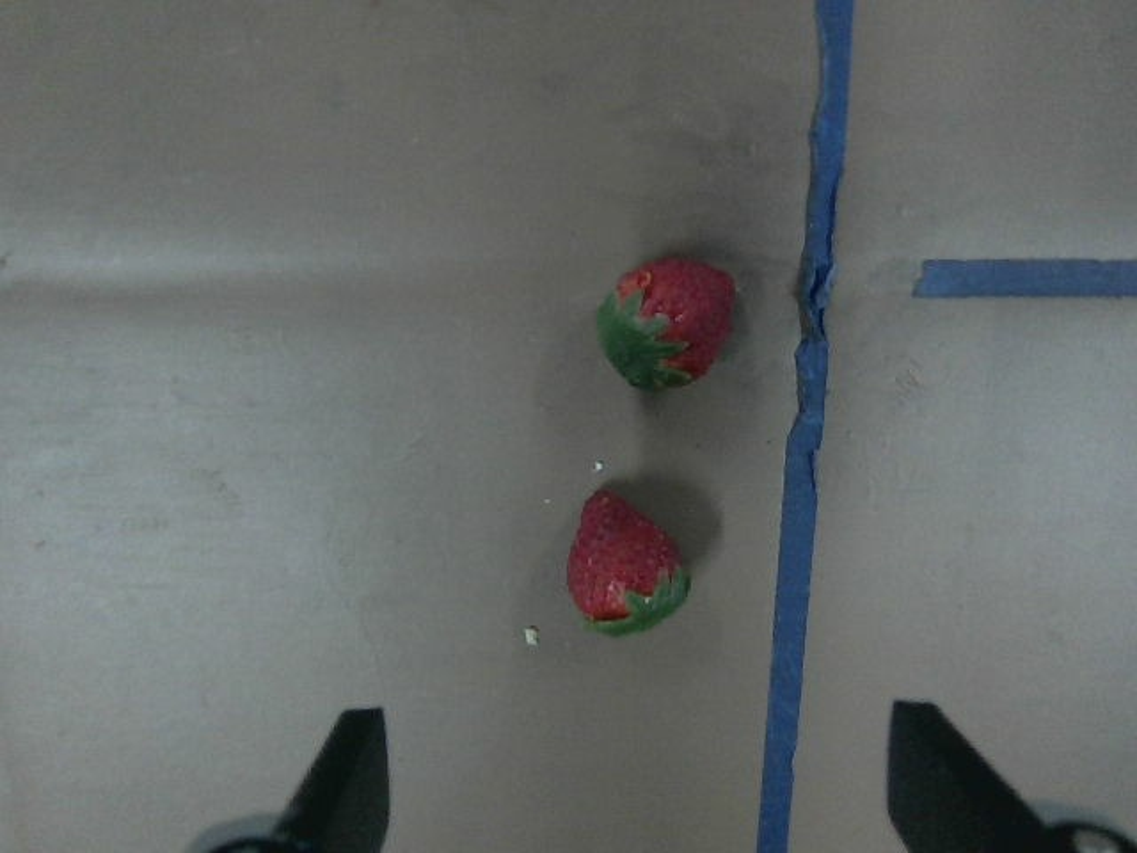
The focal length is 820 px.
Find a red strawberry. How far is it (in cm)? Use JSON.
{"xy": [629, 585], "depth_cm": 20.9}
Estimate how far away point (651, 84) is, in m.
0.208
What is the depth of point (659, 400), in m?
0.228
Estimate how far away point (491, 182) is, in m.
0.212
